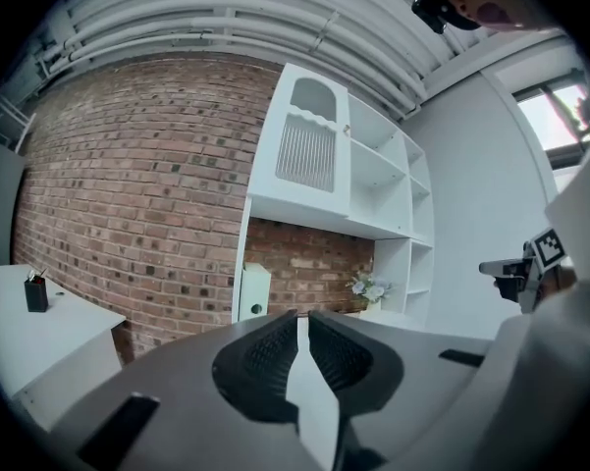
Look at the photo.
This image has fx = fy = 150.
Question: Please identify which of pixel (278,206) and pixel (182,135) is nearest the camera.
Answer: pixel (278,206)

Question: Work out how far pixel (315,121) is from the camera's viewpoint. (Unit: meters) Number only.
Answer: 0.426

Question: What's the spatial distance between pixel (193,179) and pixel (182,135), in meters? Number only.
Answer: 0.271

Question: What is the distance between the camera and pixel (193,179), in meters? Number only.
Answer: 0.585

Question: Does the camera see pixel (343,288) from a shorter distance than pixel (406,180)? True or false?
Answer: False.

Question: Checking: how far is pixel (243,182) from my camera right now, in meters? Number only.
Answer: 0.659

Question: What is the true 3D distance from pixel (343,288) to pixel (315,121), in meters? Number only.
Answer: 0.822

